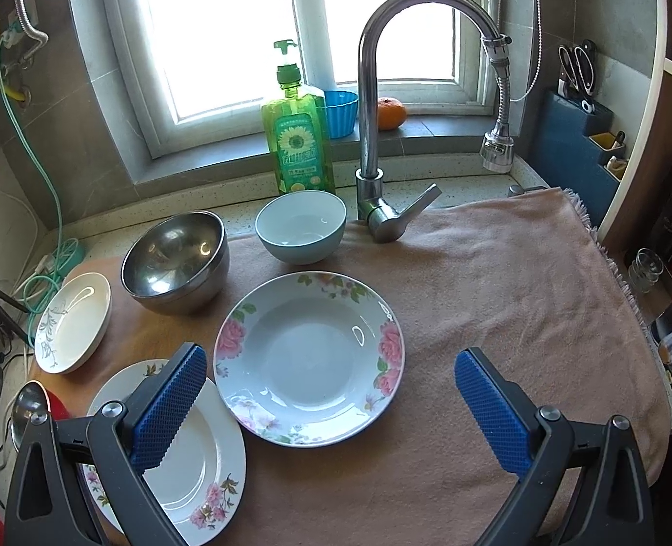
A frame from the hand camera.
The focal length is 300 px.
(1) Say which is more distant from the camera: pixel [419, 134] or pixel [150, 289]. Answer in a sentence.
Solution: Of the pair pixel [419, 134] and pixel [150, 289], the one farther out is pixel [419, 134].
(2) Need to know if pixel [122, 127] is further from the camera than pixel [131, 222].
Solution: no
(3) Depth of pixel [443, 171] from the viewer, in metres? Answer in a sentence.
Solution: Pixel [443, 171] sits 0.534 metres from the camera.
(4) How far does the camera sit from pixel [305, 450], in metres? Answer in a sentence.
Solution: The photo places pixel [305, 450] at a depth of 0.234 metres.
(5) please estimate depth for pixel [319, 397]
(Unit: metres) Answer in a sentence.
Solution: Looking through the camera, pixel [319, 397] is about 0.263 metres away.
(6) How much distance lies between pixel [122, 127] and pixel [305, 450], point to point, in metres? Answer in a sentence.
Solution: The Euclidean distance from pixel [122, 127] to pixel [305, 450] measures 0.625 metres.
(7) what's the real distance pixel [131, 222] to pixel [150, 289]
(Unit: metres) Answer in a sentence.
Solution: The real-world distance between pixel [131, 222] and pixel [150, 289] is approximately 0.328 metres.
